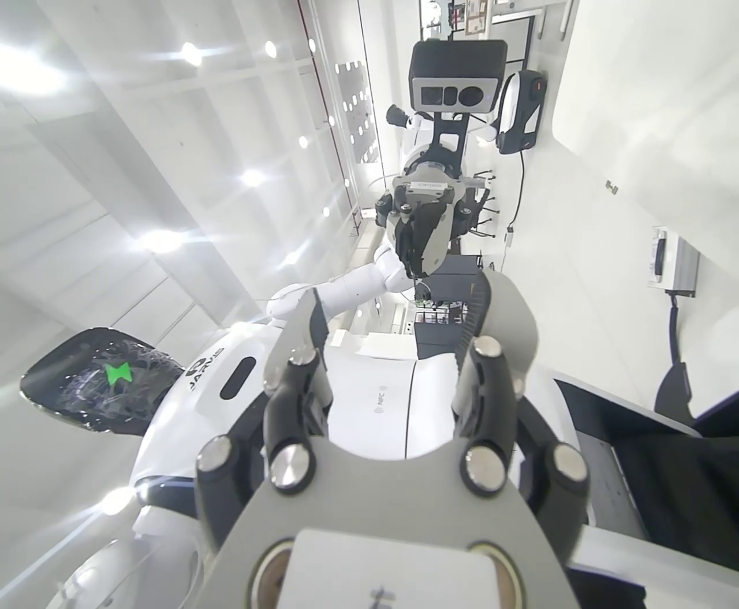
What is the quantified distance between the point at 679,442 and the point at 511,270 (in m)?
3.234

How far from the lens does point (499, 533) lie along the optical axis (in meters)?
0.049

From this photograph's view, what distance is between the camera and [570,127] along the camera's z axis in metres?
0.450

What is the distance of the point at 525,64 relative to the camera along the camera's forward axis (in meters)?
2.933

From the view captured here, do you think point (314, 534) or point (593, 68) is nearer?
point (314, 534)

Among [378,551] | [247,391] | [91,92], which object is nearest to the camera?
[378,551]

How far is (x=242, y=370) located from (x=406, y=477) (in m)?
0.433

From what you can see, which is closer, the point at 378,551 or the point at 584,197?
the point at 378,551

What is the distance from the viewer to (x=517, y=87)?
240.5cm

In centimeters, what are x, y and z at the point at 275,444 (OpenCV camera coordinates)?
(-3.0, 4.1, 6.5)

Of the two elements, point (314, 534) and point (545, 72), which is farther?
point (545, 72)

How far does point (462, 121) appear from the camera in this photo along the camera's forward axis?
240 millimetres

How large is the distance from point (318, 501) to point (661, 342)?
1.562 m

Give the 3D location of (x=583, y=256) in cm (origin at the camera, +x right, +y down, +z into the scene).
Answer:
(127.7, -19.0, 170.4)

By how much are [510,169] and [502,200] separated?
55.5cm

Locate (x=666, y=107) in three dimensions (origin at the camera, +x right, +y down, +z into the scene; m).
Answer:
(0.272, -0.176, 0.253)

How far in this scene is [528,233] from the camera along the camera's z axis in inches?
111.65

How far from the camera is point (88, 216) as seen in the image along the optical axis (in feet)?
10.604

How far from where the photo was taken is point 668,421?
465 millimetres

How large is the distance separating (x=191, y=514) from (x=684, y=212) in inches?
25.07

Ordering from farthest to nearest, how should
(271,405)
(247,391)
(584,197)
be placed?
(584,197) → (247,391) → (271,405)

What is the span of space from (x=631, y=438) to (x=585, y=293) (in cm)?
144.8

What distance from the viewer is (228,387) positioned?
1.261 feet
